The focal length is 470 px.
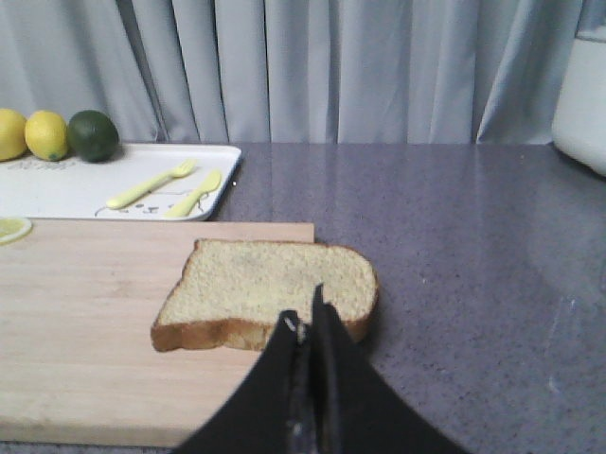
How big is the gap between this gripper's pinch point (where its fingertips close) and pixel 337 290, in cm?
20.2

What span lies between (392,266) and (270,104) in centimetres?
44.1

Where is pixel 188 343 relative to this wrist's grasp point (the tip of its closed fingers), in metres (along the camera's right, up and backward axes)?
(-0.072, -0.047, -0.172)

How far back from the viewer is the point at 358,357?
88 millimetres

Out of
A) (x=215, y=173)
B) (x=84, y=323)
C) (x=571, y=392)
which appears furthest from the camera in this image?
(x=215, y=173)

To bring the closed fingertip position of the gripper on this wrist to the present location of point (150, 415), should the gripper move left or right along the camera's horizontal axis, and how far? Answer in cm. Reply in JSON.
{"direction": "left", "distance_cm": 8.1}

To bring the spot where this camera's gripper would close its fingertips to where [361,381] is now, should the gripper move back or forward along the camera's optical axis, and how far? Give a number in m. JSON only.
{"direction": "back", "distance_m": 0.037}

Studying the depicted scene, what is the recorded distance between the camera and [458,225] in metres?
0.49

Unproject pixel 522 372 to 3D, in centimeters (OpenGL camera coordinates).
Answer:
(13.9, -9.8, -29.4)

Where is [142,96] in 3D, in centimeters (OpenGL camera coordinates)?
(-25.3, 19.3, -75.4)

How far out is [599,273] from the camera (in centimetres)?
40.2

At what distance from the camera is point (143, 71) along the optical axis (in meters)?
0.75

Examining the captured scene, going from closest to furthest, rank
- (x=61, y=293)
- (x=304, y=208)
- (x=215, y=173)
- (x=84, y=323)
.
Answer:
1. (x=84, y=323)
2. (x=61, y=293)
3. (x=304, y=208)
4. (x=215, y=173)

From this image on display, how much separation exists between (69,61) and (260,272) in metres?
0.60

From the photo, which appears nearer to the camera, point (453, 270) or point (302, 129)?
point (453, 270)

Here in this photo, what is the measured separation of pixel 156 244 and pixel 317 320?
338 millimetres

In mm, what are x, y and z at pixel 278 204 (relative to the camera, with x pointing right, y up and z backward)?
(-25, 13, -545)

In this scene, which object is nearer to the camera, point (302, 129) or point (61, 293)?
point (61, 293)

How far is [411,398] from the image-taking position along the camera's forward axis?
27.5 centimetres

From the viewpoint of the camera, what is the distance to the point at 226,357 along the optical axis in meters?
0.28

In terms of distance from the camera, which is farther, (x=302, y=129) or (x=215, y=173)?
(x=302, y=129)

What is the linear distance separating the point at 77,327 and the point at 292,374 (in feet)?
0.90

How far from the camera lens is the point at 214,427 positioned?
0.07 meters

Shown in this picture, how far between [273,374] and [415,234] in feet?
1.34

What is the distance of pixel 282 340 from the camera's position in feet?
0.31

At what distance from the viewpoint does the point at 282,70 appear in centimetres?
73.8

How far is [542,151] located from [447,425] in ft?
1.95
